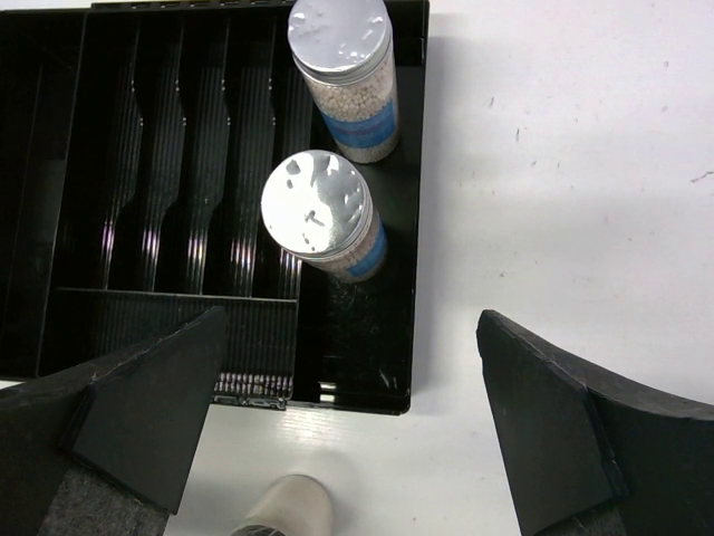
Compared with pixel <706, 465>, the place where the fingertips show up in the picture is higher.
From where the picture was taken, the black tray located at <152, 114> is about 40.1cm away.
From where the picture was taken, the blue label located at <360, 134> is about 31.7cm away.
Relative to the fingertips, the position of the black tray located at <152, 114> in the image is higher.
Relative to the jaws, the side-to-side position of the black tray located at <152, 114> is 19.4cm left.
